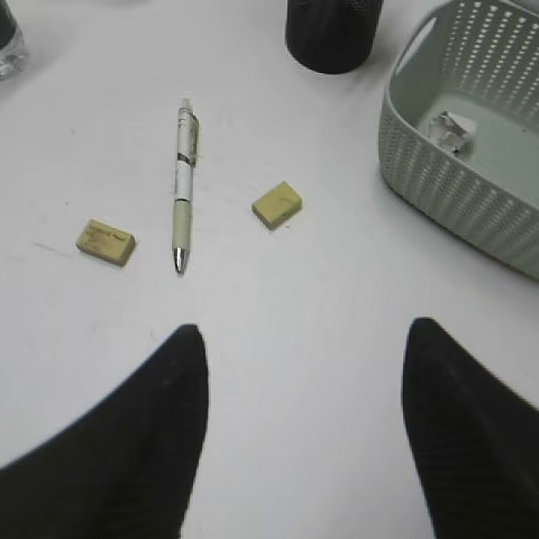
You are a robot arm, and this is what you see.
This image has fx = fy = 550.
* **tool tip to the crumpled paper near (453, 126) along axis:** 31.6 centimeters.
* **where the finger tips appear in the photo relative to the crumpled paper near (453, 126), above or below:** Below.
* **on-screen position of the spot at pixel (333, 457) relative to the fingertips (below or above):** Below.
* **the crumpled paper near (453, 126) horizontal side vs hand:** Right.
